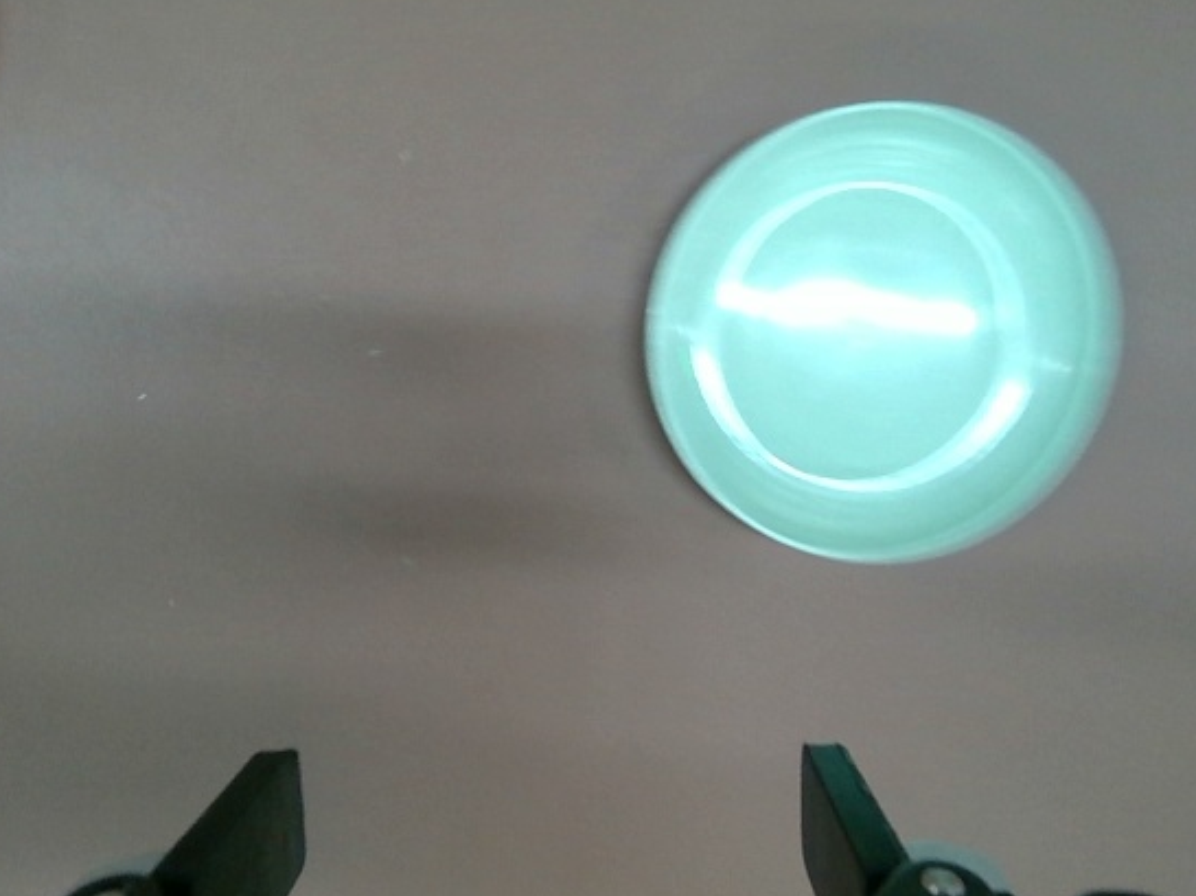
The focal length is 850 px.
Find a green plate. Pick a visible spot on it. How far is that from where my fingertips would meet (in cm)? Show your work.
Where the fingertips would meet: pixel (551, 761), depth ≈ 16.4 cm
Green plate: pixel (881, 312), depth ≈ 38.2 cm
Forward = object depth - fingertip depth = 38.2 - 16.4 = 21.8 cm
Right of the fingertips ≈ 13.4 cm
Down from the fingertips ≈ -12.3 cm
Straight-line distance = √(forward² + right² + down²) = √(21.8² + 13.4² + (-12.3)²) = 28.4 cm
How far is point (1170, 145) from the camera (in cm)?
37.1
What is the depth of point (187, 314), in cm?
39.8
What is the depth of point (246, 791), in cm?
13.0
